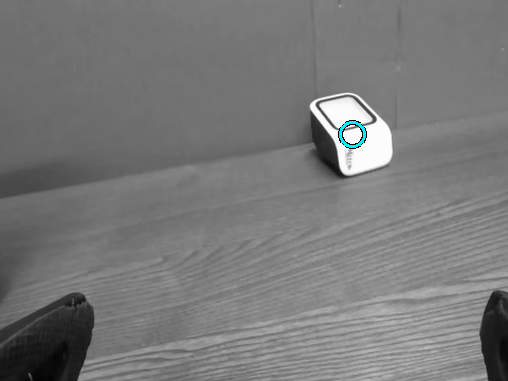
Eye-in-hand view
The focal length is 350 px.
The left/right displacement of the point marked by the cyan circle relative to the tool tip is 0.108 meters to the right.
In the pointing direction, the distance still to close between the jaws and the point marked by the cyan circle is 0.403 meters.
